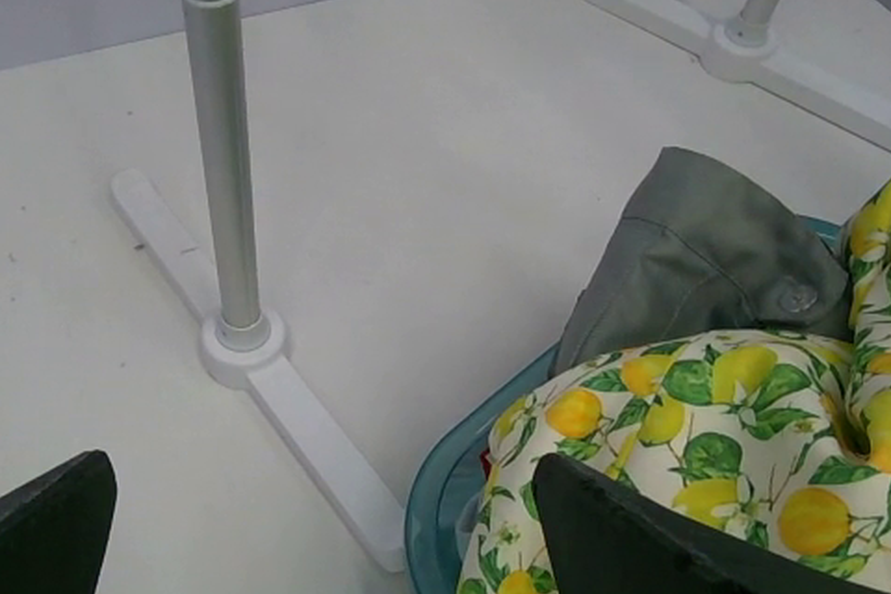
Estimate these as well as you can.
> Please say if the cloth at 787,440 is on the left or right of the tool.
right
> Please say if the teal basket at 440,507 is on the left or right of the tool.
right
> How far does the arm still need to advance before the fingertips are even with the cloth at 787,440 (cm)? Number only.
5.5
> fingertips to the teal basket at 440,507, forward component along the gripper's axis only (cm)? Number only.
10.4
